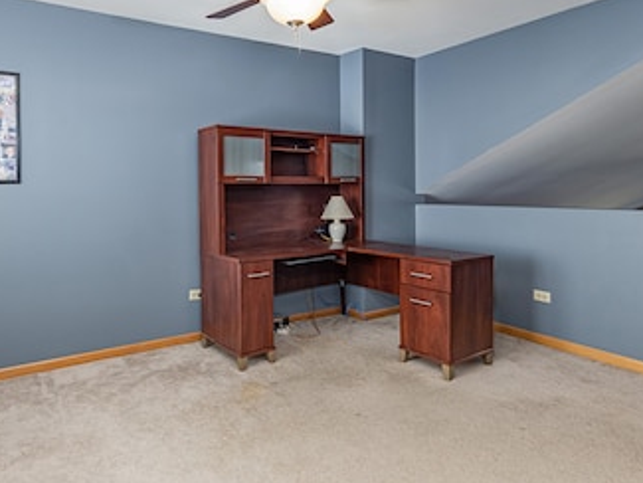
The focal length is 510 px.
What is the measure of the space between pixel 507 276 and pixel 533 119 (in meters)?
1.27

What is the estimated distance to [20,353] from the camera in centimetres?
325

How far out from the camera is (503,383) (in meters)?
3.36

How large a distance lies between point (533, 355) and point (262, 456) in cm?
235

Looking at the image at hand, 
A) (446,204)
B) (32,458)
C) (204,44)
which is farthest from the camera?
(446,204)

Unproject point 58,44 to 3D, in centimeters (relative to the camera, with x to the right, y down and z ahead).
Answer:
(-181, -135, 329)

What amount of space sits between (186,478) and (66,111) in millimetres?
2540

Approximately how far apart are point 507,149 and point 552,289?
3.97 feet

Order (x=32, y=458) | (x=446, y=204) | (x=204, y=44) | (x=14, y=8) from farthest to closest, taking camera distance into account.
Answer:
(x=446, y=204)
(x=204, y=44)
(x=14, y=8)
(x=32, y=458)

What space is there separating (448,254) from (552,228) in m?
1.01

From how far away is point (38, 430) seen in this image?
253cm

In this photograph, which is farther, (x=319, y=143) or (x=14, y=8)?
(x=319, y=143)

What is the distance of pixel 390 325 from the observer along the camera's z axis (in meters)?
4.63

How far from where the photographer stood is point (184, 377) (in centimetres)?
332

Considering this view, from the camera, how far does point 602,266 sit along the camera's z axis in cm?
384

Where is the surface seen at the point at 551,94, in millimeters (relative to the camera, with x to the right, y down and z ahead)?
(1692, -1113, 3985)

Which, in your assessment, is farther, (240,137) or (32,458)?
(240,137)

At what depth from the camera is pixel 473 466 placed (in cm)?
238

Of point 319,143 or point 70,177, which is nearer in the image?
point 70,177

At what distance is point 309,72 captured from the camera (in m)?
4.62

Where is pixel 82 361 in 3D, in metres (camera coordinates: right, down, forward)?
(-1.70, 0.84, 3.47)

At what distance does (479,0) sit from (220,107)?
6.71 ft

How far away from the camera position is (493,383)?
11.0ft
